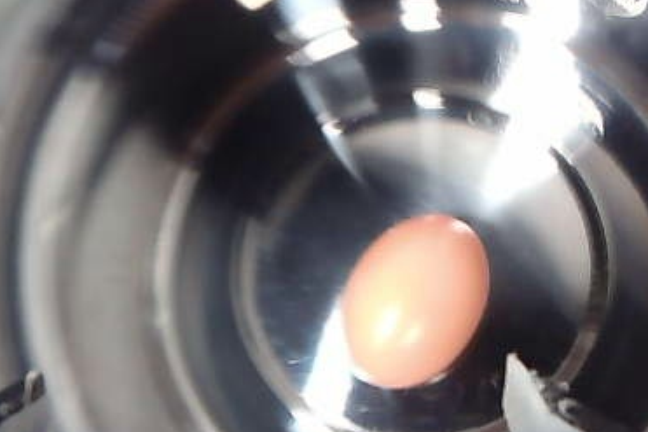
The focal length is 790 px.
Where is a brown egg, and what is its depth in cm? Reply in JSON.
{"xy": [416, 292], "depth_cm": 23.4}
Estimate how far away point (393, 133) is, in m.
0.292
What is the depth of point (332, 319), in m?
0.287
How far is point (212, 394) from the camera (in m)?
0.265
